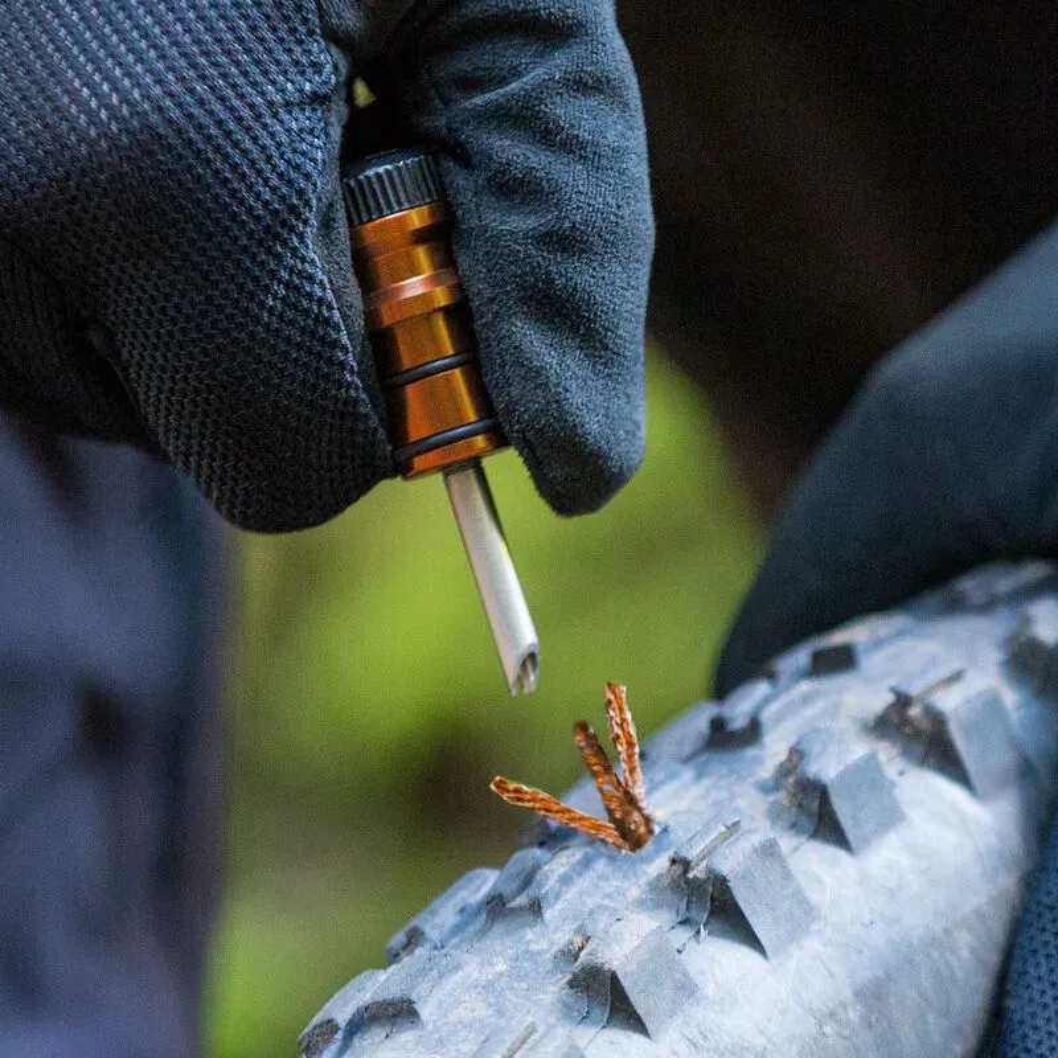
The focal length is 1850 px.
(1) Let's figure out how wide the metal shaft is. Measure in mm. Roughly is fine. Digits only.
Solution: 5
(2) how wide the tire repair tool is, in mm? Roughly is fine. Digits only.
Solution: 14
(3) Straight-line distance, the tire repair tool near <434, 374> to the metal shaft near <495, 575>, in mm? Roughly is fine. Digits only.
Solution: 34
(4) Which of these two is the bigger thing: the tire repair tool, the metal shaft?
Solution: tire repair tool
